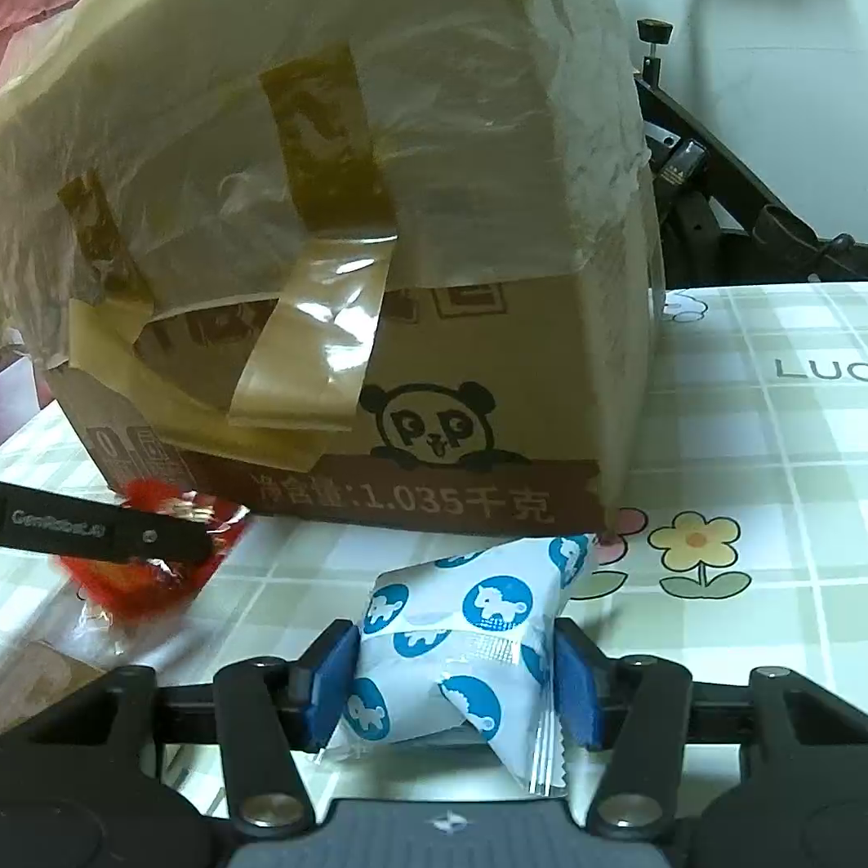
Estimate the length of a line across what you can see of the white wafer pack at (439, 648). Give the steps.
Real span ≈ 4.1 cm
Edge pixels: (361, 639), (551, 663)
Span in pixels = √((551 - 361)² + (663 - 639)²) = 192 px
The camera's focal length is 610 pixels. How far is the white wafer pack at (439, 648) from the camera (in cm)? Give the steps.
Depth = focal length × real span / span in pixels = 610 × 4.1 / 192 = 13.0 cm
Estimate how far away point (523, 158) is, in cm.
12.8
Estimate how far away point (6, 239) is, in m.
0.211
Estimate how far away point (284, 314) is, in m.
0.145
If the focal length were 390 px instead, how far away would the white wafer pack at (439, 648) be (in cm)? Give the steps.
Depth = focal length × real span / span in pixels = 390 × 4.1 / 192 = 8.3 cm
